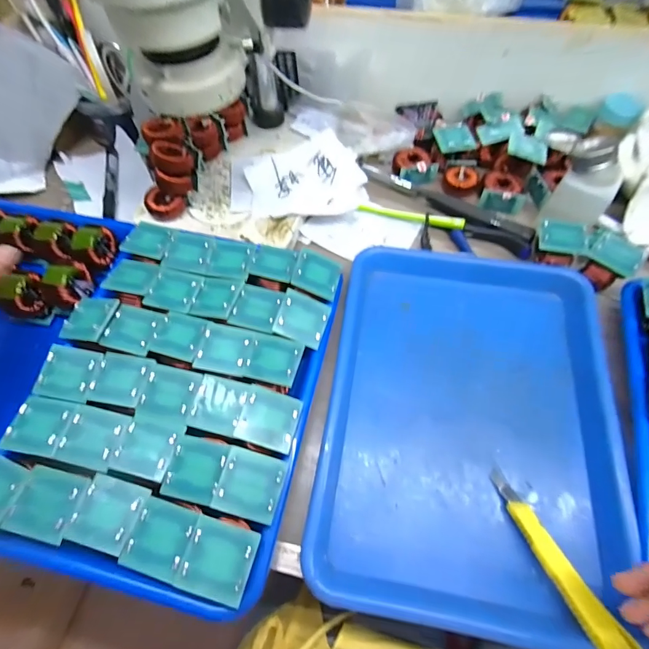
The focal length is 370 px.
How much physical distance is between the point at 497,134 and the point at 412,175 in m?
0.119

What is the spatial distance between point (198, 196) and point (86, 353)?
0.232 m

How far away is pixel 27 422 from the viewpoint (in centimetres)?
31.0

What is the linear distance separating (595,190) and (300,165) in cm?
33.3

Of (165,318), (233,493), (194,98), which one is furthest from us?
(165,318)

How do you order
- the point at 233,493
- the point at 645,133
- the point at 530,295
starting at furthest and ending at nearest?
1. the point at 645,133
2. the point at 530,295
3. the point at 233,493

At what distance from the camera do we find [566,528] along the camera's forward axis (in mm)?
305

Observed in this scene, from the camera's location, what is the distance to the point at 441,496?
320 millimetres

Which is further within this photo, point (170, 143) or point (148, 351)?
point (170, 143)

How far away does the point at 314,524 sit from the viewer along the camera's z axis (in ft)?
0.945

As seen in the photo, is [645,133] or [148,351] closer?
[148,351]

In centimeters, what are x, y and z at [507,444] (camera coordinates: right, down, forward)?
(16.7, 10.9, 34.1)

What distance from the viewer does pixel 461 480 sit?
324mm

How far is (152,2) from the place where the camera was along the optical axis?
263 mm

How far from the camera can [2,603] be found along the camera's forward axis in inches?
35.10

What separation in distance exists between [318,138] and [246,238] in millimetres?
175

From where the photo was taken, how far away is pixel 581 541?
0.298 meters

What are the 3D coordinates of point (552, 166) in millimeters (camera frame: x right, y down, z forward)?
(302, -210, 496)

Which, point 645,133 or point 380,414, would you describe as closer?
point 380,414

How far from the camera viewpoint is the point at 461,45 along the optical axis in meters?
0.501

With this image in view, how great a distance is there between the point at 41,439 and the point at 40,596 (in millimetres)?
972

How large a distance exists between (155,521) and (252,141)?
1.535 ft

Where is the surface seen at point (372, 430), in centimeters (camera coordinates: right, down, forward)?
(4.5, 9.8, 34.7)
